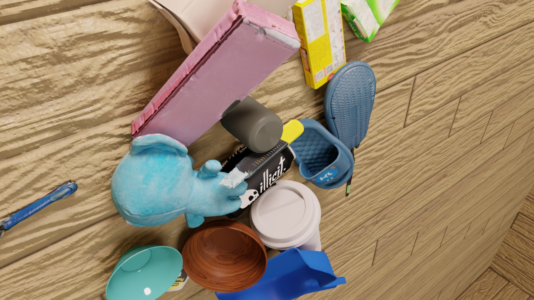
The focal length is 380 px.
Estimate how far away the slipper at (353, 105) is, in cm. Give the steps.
Edges: (363, 61), (344, 144)
True span across the line of sight ≈ 16.0 cm
Apparent span = √((363 - 344)² + (144 - 61)²) = 85 px
Depth = focal length × true span / apparent span = 380 × 16.0 / 85 = 71.5 cm
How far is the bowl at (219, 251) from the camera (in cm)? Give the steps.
Edges: (181, 254), (266, 255)
True span across the line of sight ≈ 15.1 cm
Apparent span = √((266 - 181)² + (255 - 254)²) = 85 px
Depth = focal length × true span / apparent span = 380 × 15.1 / 85 = 67.5 cm
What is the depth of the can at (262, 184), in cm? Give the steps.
Edges: (226, 215), (293, 154)
True span across the line of sight ≈ 14.7 cm
Apparent span = √((293 - 226)² + (215 - 154)²) = 91 px
Depth = focal length × true span / apparent span = 380 × 14.7 / 91 = 61.4 cm
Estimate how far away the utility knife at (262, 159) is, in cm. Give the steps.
Edges: (224, 186), (300, 122)
True span across the line of sight ≈ 14.3 cm
Apparent span = √((300 - 224)² + (186 - 122)²) = 99 px
Depth = focal length × true span / apparent span = 380 × 14.3 / 99 = 54.9 cm
